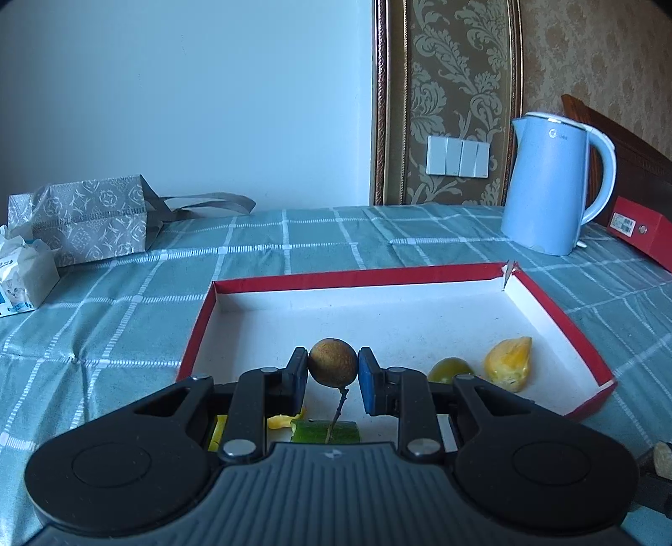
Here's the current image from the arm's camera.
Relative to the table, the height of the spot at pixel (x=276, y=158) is 0.080 m.
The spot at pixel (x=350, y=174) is 0.042 m above the table.
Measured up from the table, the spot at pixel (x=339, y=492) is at 0.121 m.
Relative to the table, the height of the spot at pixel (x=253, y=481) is 0.120 m.
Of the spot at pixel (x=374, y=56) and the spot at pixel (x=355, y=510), the spot at pixel (x=355, y=510) is lower.
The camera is 0.179 m above the table.
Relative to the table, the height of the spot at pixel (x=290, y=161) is 0.073 m.
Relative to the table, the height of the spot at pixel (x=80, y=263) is 0.000 m.
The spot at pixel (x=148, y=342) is 0.000 m above the table.
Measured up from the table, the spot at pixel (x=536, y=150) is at 0.159 m.
